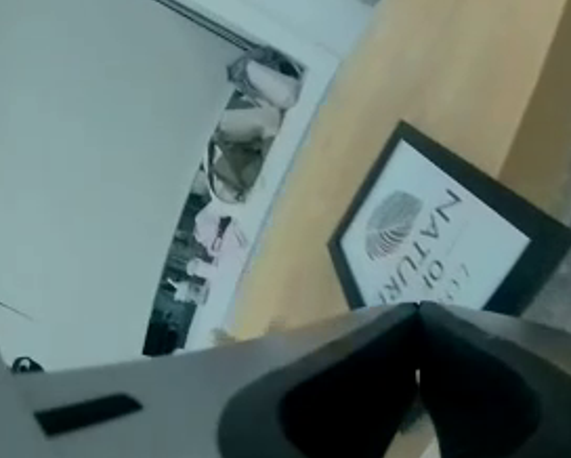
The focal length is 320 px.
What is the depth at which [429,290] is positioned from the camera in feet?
0.621

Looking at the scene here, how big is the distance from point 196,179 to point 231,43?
2.156 feet

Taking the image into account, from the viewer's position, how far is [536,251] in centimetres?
12.1

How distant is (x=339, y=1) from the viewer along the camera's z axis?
1.099 metres

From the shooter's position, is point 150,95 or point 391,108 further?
point 150,95

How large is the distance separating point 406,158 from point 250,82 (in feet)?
3.866

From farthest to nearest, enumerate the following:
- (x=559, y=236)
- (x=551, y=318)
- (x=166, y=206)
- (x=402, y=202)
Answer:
(x=166, y=206) > (x=551, y=318) > (x=402, y=202) > (x=559, y=236)

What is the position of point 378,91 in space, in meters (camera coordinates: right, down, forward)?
(0.109, -0.172, 0.364)

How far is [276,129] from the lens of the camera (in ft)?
4.363

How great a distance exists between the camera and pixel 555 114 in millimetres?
147

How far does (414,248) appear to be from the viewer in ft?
0.700

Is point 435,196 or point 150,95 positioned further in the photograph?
point 150,95

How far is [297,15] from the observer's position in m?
1.119

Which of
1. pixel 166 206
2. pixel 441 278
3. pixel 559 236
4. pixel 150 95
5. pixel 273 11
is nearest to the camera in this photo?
pixel 559 236

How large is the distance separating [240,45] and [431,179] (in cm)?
144.8

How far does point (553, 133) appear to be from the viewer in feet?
0.499

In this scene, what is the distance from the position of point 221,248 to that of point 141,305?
63.6 centimetres

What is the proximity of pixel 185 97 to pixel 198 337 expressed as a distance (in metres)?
1.194

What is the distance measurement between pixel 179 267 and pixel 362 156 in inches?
60.40

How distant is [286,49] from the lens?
1.176 m

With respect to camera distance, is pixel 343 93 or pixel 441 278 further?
pixel 343 93

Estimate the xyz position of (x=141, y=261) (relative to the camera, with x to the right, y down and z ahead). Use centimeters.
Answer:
(-72.3, 17.5, 170.5)

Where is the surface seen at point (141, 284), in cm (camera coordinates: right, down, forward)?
(-74.4, 29.5, 175.1)
